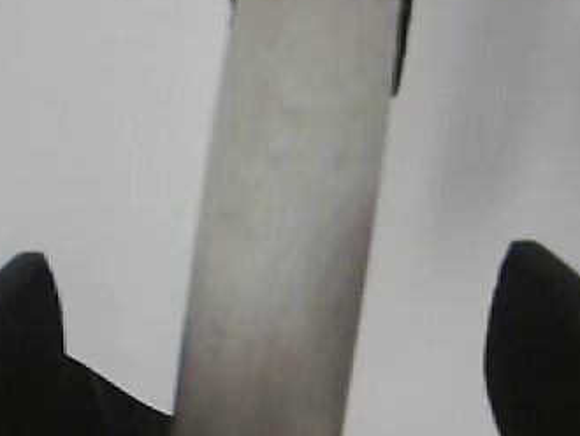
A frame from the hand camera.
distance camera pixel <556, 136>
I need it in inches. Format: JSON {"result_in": 8.9}
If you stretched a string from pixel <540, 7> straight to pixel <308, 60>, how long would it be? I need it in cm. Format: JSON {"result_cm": 15.2}
